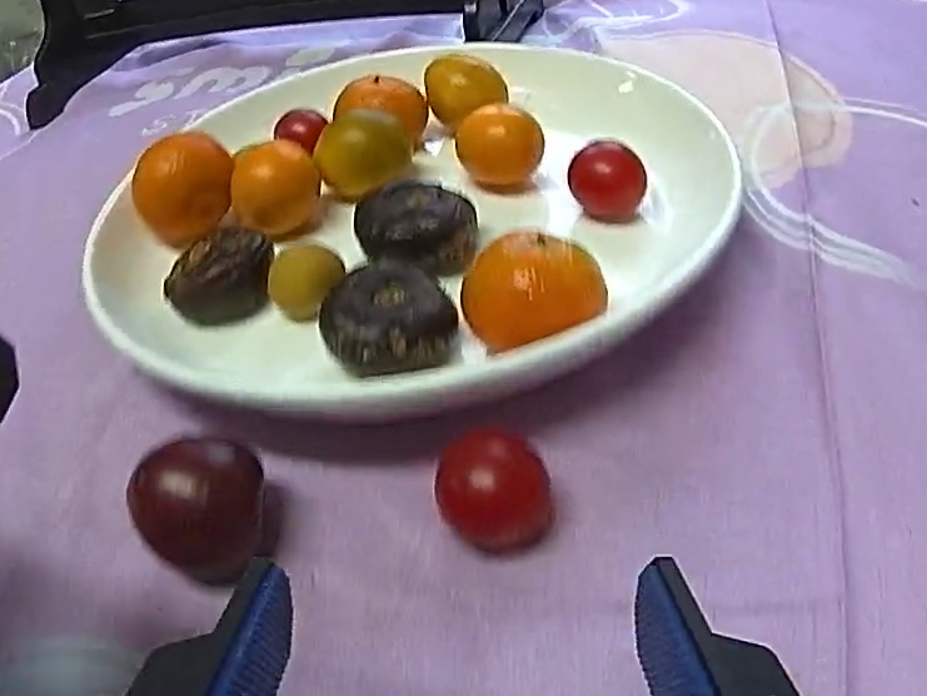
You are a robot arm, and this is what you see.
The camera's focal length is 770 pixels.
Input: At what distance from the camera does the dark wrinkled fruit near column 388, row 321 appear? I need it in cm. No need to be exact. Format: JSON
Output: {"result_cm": 23}
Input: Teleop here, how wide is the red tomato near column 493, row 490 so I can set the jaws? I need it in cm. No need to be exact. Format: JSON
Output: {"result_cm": 3}
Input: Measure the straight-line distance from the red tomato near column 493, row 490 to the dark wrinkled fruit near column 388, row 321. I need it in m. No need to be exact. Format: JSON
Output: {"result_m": 0.07}
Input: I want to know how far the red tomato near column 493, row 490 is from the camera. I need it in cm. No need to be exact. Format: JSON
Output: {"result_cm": 19}
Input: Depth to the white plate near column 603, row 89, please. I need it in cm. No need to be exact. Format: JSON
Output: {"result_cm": 34}
